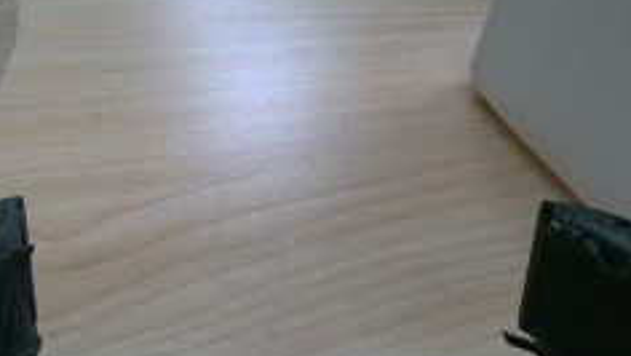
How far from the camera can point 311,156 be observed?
183 millimetres

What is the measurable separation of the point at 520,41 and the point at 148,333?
0.139 metres

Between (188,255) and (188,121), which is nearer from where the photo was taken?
(188,255)

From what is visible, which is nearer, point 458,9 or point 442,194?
point 442,194

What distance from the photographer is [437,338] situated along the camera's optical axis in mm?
141

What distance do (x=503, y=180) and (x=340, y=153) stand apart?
0.050 meters

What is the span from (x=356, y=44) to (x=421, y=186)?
0.081 m

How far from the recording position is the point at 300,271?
0.489 ft

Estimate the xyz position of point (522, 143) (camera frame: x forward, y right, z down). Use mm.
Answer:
(204, 66, -11)

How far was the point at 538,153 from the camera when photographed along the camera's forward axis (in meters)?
0.191

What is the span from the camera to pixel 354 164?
7.23 inches

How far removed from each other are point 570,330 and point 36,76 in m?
0.178

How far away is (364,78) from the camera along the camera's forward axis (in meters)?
0.220

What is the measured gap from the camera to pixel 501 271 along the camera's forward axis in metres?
0.160

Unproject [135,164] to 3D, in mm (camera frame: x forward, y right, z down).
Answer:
(169, -54, -4)

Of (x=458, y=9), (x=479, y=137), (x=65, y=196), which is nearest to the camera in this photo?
(x=65, y=196)

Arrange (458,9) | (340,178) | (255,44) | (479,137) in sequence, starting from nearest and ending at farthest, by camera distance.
1. (340,178)
2. (479,137)
3. (255,44)
4. (458,9)

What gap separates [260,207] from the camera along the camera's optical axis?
0.164 metres

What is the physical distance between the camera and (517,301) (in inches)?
6.05

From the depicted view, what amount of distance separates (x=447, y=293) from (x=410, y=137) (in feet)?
0.203

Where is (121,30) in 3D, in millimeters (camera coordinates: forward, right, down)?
(223, -76, -58)

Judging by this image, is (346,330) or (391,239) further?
(391,239)

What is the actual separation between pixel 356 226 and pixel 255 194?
0.098ft
